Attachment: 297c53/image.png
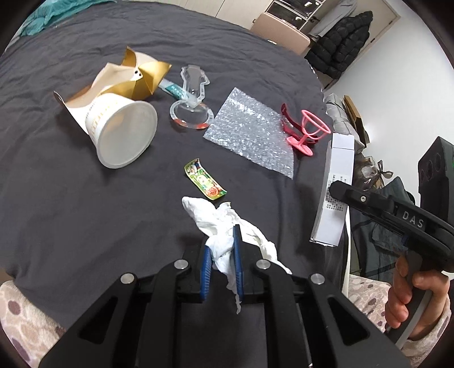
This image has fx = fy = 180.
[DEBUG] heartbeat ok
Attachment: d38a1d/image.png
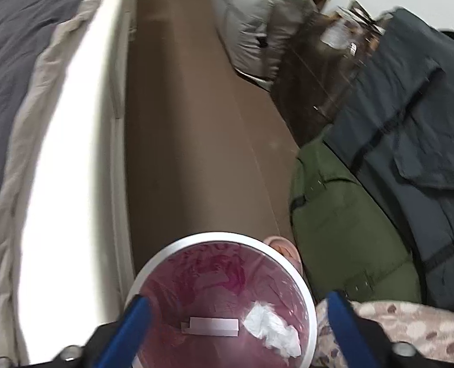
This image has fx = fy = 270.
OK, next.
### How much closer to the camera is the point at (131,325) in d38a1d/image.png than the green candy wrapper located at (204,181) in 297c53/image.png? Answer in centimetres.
9.7

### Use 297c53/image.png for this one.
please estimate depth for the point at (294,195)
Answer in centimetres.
21.6

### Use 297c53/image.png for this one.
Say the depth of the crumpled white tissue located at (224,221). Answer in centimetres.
12.0

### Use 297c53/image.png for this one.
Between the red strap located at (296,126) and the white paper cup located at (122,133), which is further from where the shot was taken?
red strap

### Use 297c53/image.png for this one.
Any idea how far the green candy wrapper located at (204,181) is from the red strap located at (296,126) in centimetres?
21.2

